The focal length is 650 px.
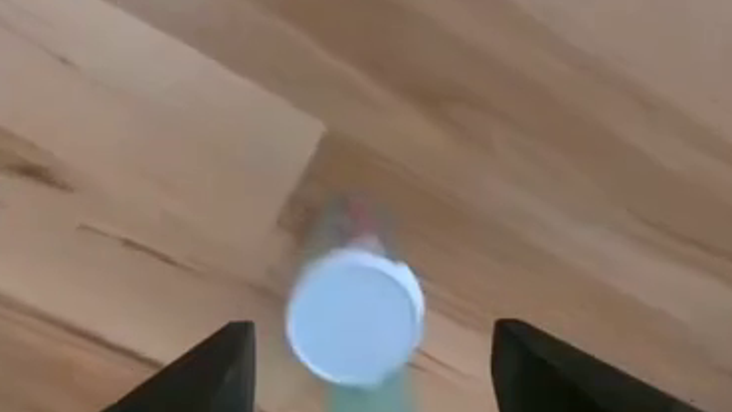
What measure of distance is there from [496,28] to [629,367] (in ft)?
0.36

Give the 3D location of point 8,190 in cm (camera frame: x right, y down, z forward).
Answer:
(-10.4, -0.5, 18.1)

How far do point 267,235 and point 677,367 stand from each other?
0.13m

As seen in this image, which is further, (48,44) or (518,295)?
(518,295)

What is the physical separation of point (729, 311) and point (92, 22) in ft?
0.65

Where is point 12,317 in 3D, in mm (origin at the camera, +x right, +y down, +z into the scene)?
(-110, 35, 191)

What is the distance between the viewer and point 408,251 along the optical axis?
18.8 cm

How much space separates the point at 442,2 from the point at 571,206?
6.7 centimetres

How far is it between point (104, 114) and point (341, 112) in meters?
0.07

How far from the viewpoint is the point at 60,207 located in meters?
0.18

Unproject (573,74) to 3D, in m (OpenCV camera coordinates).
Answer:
(0.055, -0.035, 0.175)

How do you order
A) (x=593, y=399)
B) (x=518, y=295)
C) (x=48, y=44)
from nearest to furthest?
1. (x=593, y=399)
2. (x=48, y=44)
3. (x=518, y=295)

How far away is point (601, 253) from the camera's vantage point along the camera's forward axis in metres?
0.19

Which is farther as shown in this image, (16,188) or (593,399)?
(16,188)

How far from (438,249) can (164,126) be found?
8.6 cm

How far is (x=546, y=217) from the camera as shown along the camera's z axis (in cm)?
18.6

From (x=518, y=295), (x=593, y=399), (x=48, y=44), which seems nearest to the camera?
(x=593, y=399)

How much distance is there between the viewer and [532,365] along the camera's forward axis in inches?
3.47

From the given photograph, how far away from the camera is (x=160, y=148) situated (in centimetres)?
17.9

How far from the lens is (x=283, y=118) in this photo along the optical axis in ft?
0.58

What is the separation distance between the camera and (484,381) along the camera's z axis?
0.20 m

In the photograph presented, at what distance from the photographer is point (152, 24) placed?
0.17m

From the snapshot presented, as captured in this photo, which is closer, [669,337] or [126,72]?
[126,72]
